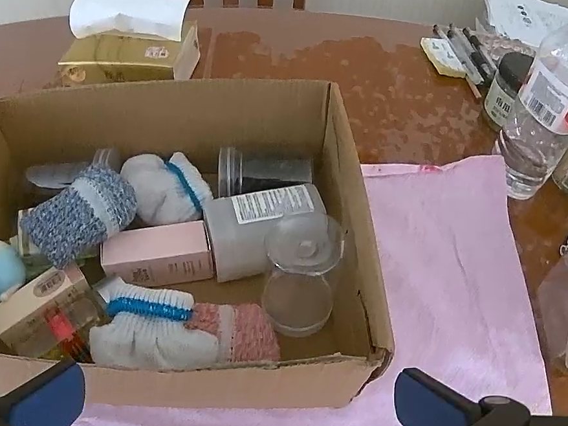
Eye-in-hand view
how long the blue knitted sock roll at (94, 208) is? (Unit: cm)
7.9cm
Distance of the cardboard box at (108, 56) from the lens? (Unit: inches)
17.9in
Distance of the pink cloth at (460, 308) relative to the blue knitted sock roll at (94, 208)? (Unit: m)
0.291m
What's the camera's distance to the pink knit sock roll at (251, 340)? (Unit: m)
0.315m
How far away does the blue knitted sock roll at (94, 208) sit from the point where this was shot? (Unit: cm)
32.4cm
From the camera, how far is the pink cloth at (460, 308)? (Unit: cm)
35.9cm
